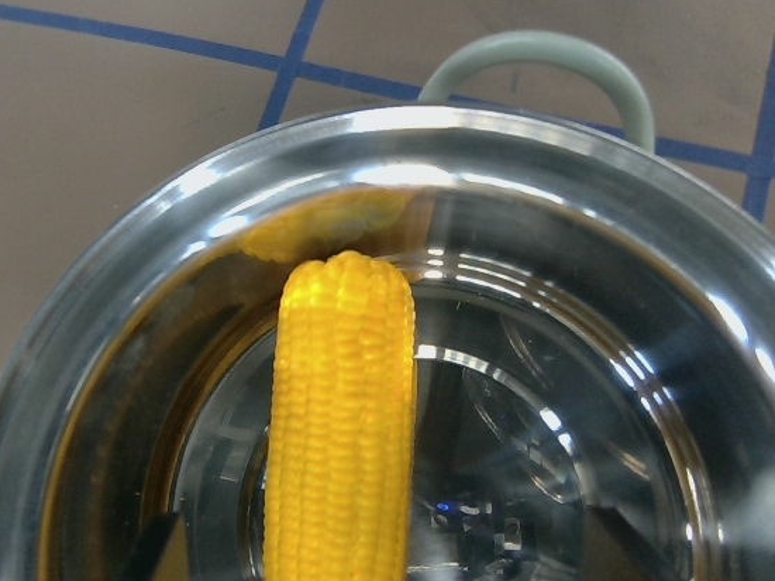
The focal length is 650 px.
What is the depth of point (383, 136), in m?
0.19
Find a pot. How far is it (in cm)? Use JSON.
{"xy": [595, 292], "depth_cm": 20.6}
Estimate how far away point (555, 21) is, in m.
0.34
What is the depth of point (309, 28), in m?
0.36
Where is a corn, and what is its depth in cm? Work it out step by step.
Location: (338, 490)
Edge pixels: (270, 436), (412, 445)
Apparent size = √((412 - 270)² + (445 - 436)²) = 142 px
Real size ≈ 4.6 cm
Distance from the camera = focal length · real size / apparent size = 650 · 4.6 / 142 = 21.1 cm
